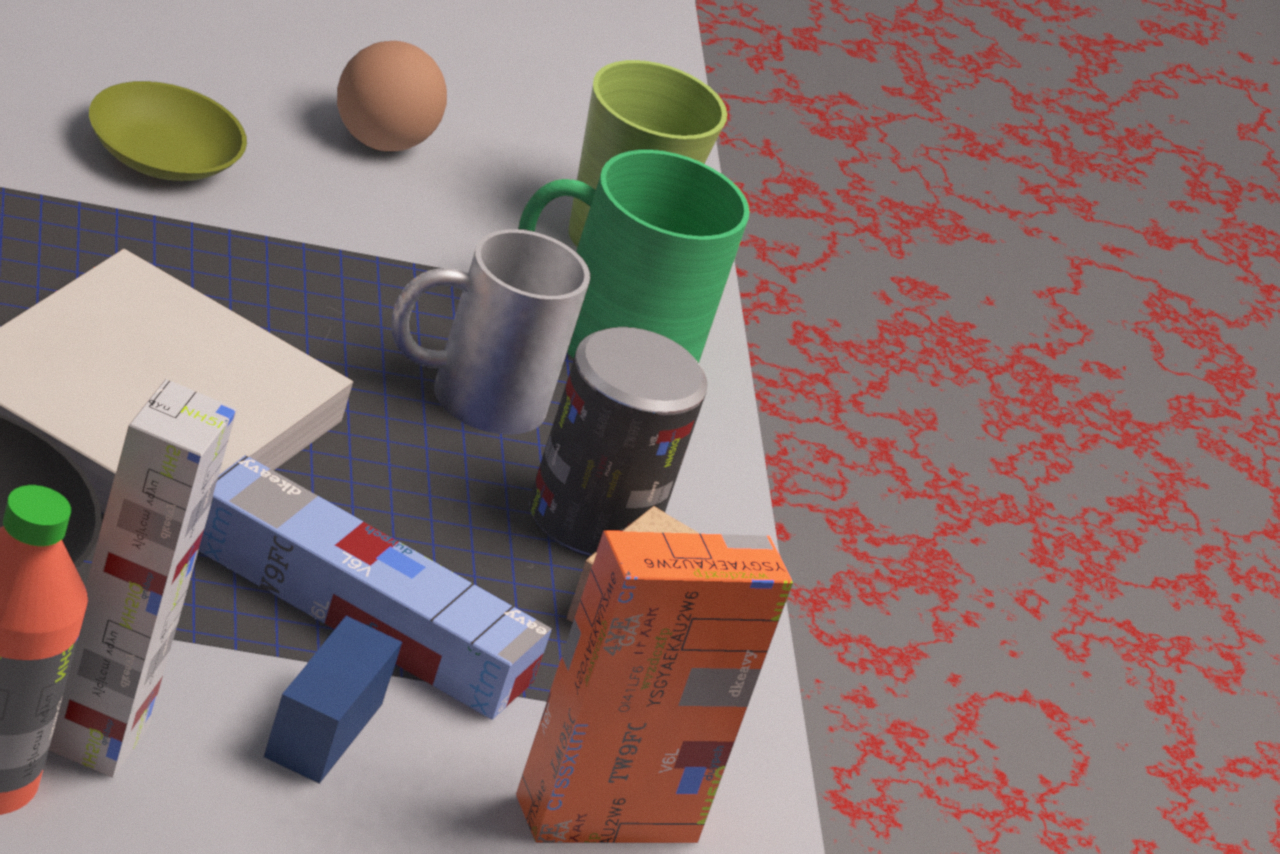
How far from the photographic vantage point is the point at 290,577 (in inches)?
102.48

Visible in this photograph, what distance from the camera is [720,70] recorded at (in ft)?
15.48

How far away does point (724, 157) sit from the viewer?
4.59 meters

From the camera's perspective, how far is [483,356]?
2763 millimetres

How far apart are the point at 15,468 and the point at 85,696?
0.683ft

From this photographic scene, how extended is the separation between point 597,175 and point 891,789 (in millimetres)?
1072

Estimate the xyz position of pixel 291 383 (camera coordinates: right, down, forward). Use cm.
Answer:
(-19.2, -2.4, 272.3)

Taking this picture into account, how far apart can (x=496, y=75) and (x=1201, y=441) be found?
1460 millimetres

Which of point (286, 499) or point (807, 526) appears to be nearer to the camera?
point (286, 499)

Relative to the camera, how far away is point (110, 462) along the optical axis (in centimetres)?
262.0

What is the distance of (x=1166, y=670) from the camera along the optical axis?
4119 millimetres

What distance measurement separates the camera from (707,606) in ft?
8.00

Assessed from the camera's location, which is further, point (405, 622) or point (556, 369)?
point (556, 369)

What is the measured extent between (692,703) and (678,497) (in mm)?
325

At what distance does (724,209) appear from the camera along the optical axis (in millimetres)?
2876

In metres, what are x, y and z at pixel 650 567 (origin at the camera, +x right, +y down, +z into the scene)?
(0.005, 0.069, 2.423)

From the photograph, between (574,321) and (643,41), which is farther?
(643,41)

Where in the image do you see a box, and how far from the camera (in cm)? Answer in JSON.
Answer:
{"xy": [145, 340], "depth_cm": 271.9}
